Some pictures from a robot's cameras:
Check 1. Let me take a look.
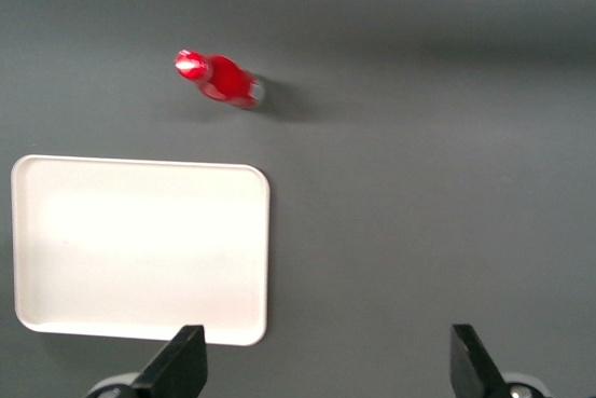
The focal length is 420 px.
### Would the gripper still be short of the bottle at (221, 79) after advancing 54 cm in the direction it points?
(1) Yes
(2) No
2

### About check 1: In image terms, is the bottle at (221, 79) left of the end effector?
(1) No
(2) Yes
2

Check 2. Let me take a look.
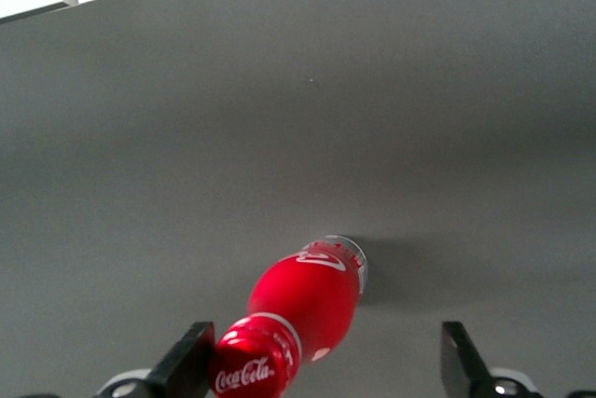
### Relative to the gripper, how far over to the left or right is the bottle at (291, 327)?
1.1 cm left.

